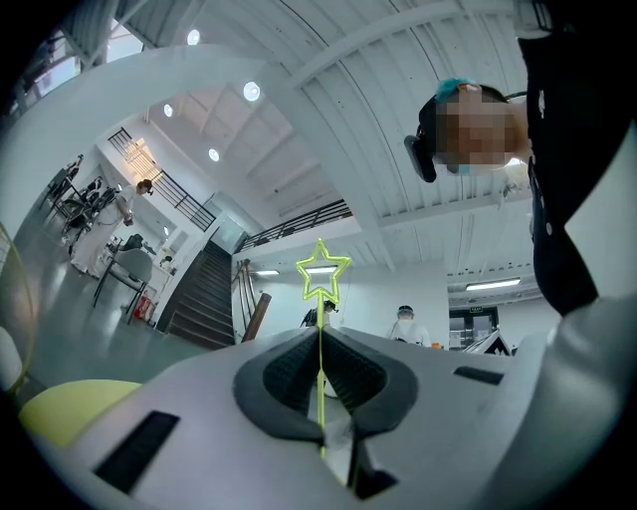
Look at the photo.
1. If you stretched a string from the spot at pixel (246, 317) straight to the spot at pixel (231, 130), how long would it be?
Around 6.53 m.
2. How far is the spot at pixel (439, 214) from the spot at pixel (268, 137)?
Around 5.77 m.
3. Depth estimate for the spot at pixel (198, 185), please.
Around 4.97 m.
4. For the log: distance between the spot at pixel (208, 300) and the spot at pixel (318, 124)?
Around 3.57 m.
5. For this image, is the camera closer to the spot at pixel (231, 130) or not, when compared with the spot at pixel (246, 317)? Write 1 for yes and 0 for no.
0
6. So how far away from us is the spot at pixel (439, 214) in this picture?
Around 1.55 m.
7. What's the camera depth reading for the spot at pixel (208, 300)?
Around 2.70 m.
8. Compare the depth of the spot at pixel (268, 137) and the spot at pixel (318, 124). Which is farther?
The spot at pixel (268, 137).
